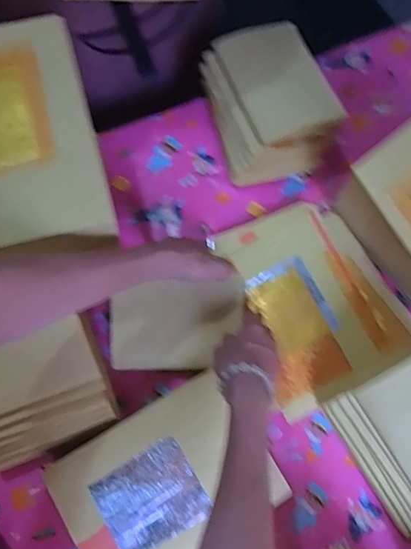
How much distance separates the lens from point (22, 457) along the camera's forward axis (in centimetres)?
53.7

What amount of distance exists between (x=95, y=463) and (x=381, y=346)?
14.87 inches

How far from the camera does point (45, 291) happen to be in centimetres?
37.3

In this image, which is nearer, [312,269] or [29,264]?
[29,264]

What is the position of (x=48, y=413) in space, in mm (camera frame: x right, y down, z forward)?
(-168, 149, 505)

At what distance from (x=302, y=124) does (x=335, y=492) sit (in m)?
0.435

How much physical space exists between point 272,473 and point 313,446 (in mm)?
77

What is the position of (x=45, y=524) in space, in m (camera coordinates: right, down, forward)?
(-0.191, 0.299, 0.555)

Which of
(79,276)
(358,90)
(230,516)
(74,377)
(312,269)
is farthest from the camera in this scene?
(358,90)

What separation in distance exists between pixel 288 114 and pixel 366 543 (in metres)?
0.513

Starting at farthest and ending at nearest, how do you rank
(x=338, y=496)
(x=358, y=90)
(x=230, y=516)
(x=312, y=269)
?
1. (x=358, y=90)
2. (x=312, y=269)
3. (x=338, y=496)
4. (x=230, y=516)

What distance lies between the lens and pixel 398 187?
1.627 ft

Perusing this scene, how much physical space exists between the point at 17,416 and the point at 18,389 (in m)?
0.031

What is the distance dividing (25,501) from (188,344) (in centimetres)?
27.4

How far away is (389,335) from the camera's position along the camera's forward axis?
60.9cm

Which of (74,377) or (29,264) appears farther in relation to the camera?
(74,377)

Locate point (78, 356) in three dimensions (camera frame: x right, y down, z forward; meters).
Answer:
(-0.133, 0.087, 0.500)

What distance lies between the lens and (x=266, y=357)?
0.512 meters

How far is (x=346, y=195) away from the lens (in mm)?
607

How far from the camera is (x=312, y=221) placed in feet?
2.047

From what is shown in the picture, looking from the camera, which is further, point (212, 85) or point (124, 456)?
point (212, 85)

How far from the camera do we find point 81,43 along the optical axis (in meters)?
0.748

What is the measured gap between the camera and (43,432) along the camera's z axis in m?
0.518
